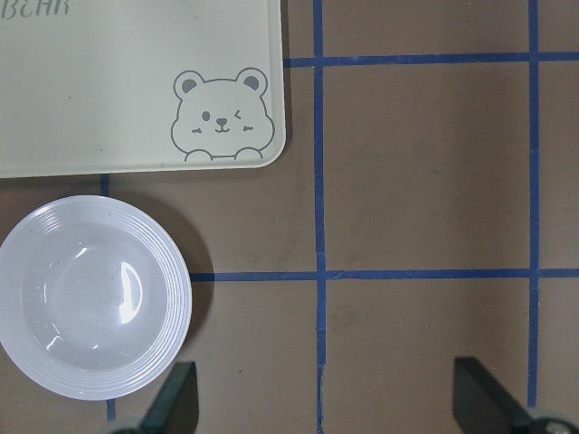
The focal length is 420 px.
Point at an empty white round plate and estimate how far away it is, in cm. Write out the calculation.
Position in the image: (90, 312)
Endpoints: (96, 196), (96, 400)
Size in the image = 400 - 196 = 204 px
Real size ~ 22.3 cm
Distance from the camera = focal length * real size / size in the image = 420 * 22.3 / 204 = 45.9 cm
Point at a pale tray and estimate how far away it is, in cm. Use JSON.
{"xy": [109, 90], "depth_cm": 46.7}
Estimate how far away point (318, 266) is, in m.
0.47
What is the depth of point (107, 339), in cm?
47.4
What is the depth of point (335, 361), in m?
0.48
